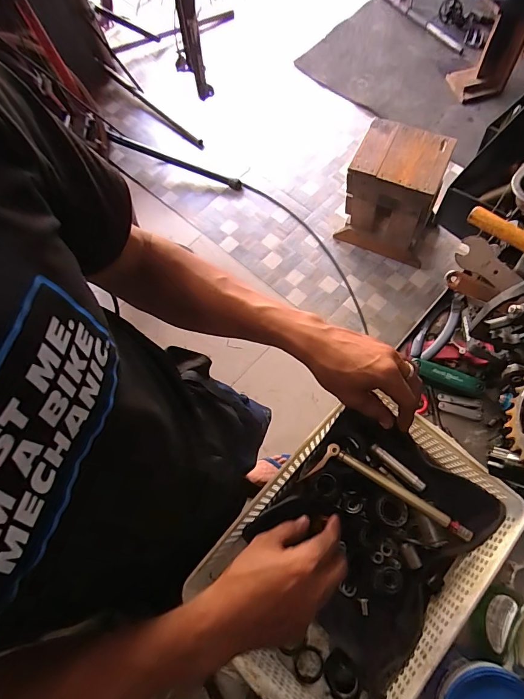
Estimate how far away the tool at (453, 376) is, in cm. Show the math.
Edges: (412, 362), (485, 386)
Physical size parallel to the image plane: about 10.8 cm
Size in pixels = sqrt((485 - 412)^2 + (386 - 362)^2) = 77 px
Focal length: about 380 px
Depth = focal length * physical size / size in pixels = 380 * 10.8 / 77 = 53.3 cm
